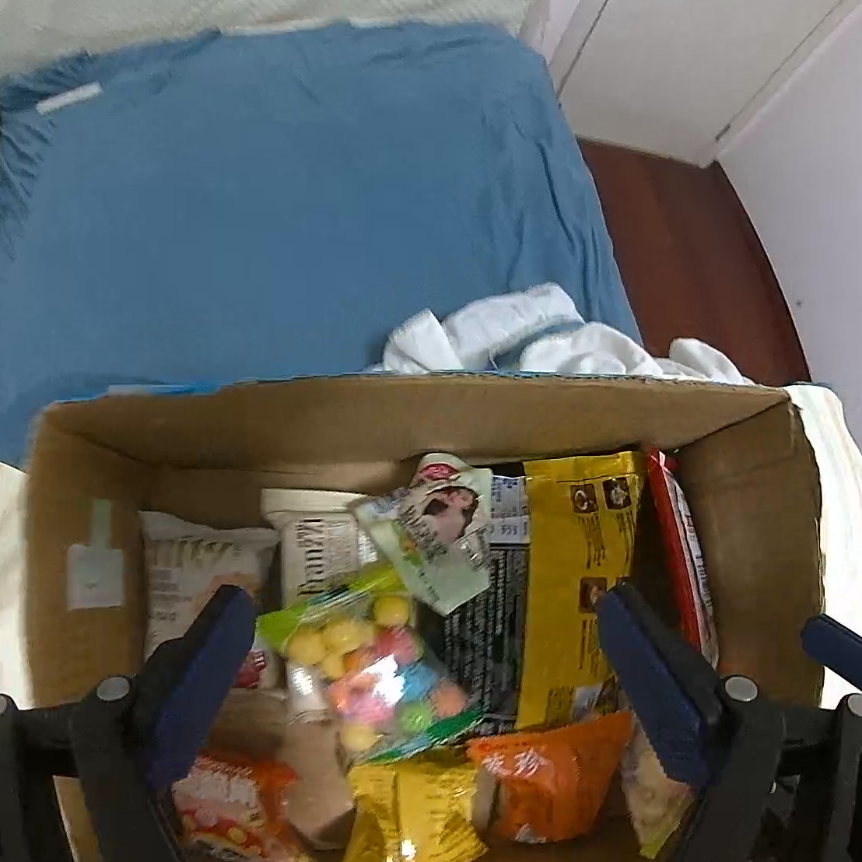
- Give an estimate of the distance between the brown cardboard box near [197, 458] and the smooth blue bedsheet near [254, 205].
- Around 62 cm.
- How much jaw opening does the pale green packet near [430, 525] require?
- Around 5 cm.
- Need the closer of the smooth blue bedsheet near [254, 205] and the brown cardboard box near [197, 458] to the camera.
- The brown cardboard box.
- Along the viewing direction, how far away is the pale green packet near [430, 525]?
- Around 20 cm.
